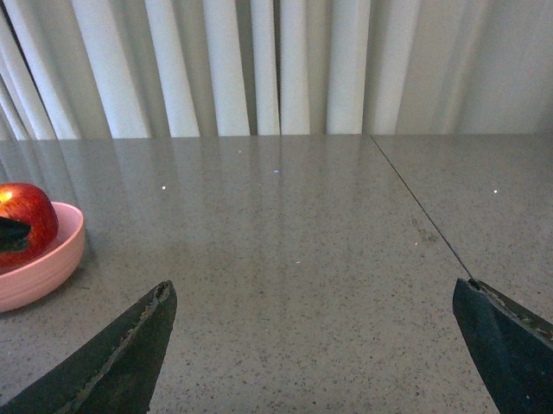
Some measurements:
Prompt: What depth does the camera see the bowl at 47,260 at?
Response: 27.9 cm

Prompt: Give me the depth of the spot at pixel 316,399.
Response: 23.2 cm

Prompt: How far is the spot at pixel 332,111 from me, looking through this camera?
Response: 72.1 cm

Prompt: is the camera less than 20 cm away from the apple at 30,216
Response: no

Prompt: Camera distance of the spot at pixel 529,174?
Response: 54.2 cm

